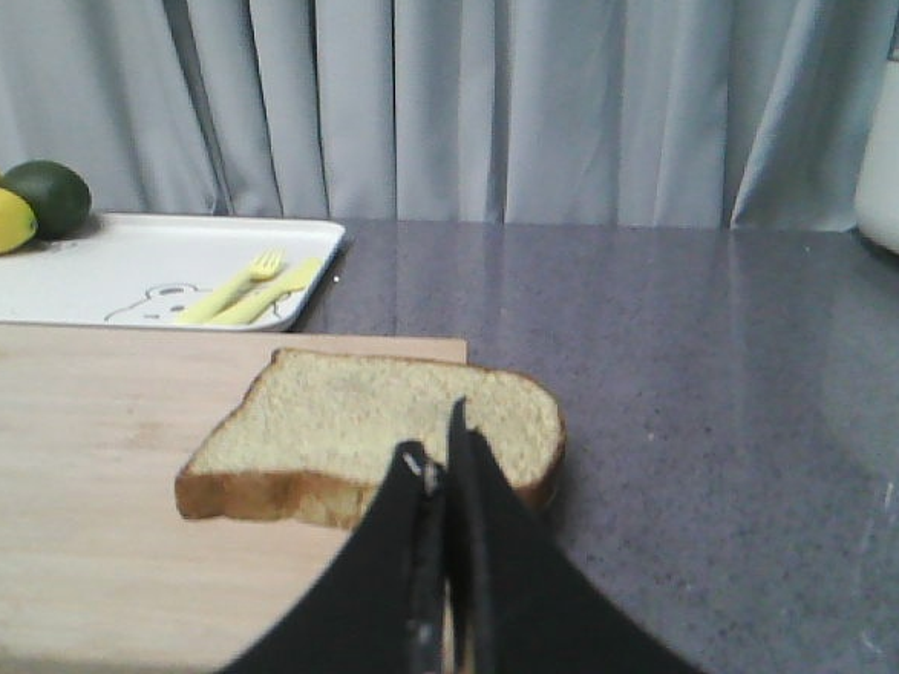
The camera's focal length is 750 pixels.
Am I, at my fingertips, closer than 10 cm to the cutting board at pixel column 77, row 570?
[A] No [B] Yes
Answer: A
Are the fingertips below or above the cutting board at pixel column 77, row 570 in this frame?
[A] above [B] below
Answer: A
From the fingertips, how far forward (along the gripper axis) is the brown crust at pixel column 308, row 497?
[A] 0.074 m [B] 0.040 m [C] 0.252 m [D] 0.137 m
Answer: D
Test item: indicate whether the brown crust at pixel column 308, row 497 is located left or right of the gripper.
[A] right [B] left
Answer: B
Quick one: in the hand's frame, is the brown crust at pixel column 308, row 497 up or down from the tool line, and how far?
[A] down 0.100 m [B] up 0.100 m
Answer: A
